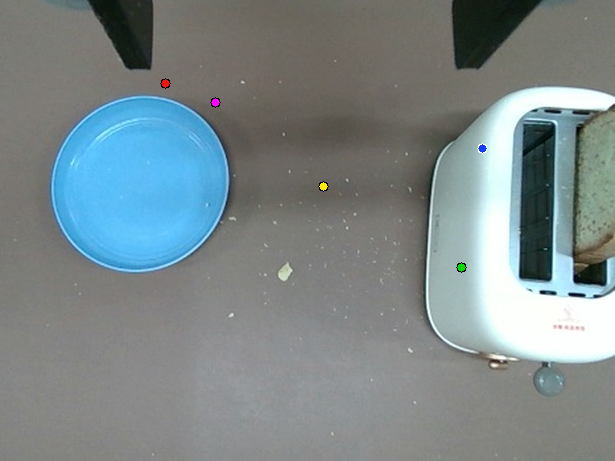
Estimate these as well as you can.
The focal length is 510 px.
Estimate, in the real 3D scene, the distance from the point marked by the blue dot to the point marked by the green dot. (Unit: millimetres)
Roughly 101 millimeters
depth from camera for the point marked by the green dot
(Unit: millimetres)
Roughly 449 millimeters
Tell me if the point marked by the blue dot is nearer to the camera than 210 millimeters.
No
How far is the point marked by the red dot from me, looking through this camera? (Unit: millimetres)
Roughly 595 millimeters
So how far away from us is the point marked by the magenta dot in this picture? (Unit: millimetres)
Roughly 593 millimeters
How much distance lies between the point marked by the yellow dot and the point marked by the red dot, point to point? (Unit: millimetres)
Roughly 222 millimeters
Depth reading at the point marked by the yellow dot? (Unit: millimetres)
Roughly 580 millimeters
